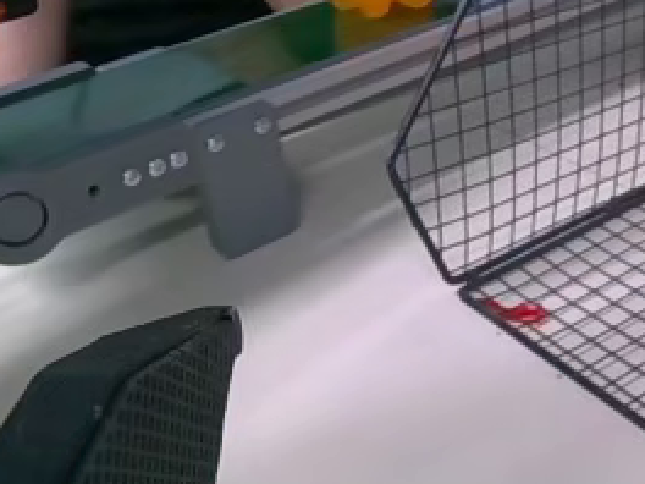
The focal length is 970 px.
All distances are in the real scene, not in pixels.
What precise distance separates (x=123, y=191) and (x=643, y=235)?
0.230m

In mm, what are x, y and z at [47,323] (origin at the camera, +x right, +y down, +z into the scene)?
(-118, 36, 446)

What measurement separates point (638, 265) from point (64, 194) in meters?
0.241

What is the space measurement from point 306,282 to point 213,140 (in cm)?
7.4

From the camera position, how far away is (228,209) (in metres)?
0.457

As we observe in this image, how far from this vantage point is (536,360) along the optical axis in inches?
14.40

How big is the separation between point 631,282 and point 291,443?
6.27 inches

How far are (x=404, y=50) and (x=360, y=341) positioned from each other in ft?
0.557

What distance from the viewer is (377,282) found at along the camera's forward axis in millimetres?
430

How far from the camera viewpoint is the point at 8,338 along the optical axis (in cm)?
44.1

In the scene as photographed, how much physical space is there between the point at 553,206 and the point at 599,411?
0.149 m

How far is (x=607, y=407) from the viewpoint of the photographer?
1.105 feet

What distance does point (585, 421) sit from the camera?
1.093 ft

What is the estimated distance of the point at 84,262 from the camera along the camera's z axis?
0.486 meters

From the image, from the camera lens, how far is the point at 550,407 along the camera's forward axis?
13.49 inches

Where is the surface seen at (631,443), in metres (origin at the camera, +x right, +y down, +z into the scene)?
(0.107, 0.070, 0.320)

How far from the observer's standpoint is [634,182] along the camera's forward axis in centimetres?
46.9

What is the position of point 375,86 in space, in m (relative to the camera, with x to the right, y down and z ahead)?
(0.028, -0.078, 0.487)
